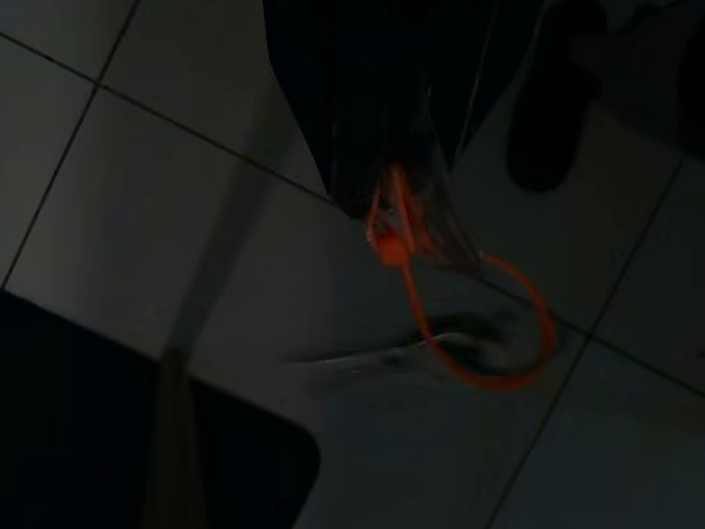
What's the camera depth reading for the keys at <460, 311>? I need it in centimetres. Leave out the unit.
70.7
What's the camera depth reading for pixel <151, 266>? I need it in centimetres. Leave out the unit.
69.7
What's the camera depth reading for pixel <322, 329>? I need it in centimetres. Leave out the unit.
70.1
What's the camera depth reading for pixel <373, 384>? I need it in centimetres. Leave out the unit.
70.6
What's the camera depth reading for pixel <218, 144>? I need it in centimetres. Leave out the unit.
70.1
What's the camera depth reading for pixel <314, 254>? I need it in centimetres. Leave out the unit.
70.2
